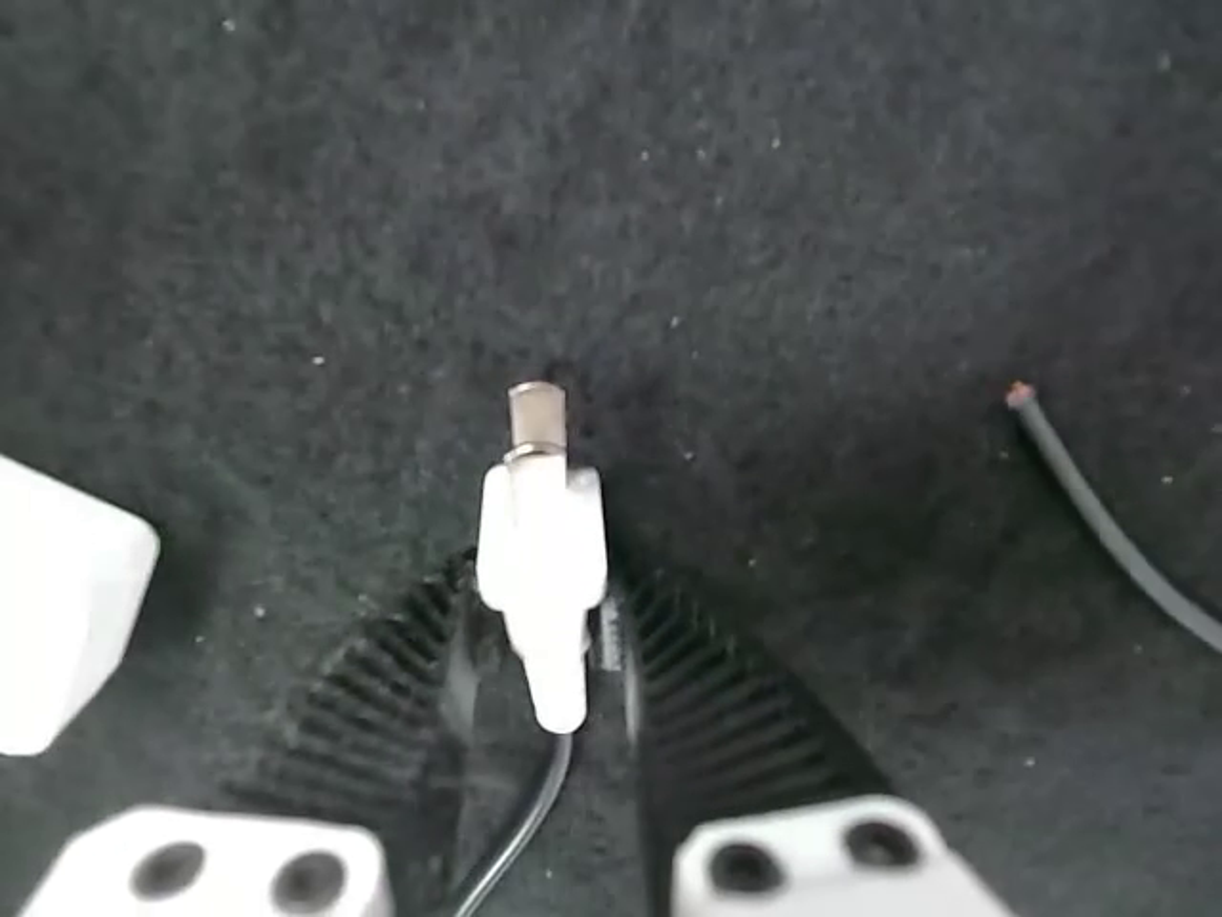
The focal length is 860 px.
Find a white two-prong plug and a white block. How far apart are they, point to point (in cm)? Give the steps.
White two-prong plug: at (539, 543), depth ≈ 10.4 cm
White block: at (60, 602), depth ≈ 10.9 cm
Gap in the image plane ≈ 6.1 cm
Depth gap = 10.9 - 10.4 = 0.5 cm
Straight-line distance = √(gap in the image plane² + depth gap²) = √(6.1² + 0.5²) = 6.1 cm
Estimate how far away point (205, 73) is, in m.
0.089
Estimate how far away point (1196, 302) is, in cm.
9.5
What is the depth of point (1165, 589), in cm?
11.2
